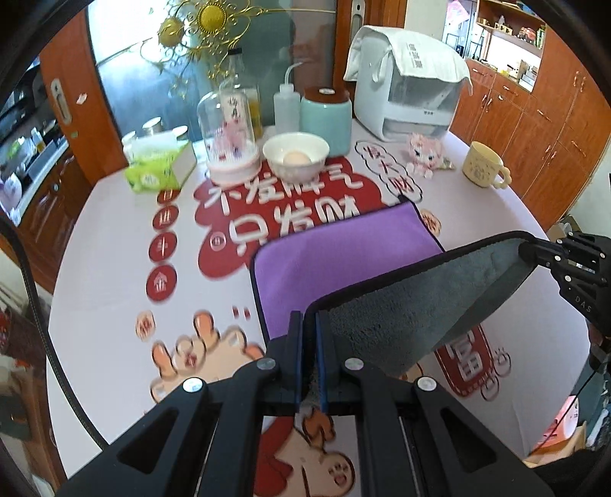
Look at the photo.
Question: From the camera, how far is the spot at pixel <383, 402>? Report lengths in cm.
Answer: Approximately 5.6 centimetres.

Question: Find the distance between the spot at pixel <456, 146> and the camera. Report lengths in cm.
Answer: 54.0 centimetres, roughly.

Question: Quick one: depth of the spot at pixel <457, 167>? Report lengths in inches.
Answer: Somewhere near 18.6 inches.

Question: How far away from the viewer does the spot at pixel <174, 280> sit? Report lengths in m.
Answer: About 0.298 metres from the camera.

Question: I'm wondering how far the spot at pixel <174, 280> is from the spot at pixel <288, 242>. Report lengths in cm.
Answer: The distance is about 17.5 centimetres.

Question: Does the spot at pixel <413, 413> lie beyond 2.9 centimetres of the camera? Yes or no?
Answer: Yes

